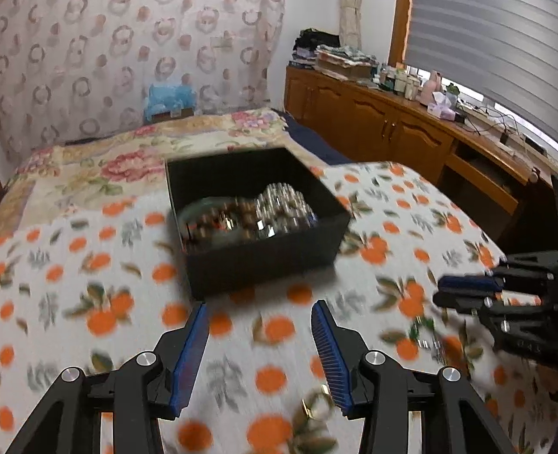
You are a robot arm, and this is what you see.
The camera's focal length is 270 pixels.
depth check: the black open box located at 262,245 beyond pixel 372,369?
yes
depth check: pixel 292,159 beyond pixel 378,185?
no
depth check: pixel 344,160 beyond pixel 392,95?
no
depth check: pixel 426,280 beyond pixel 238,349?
yes
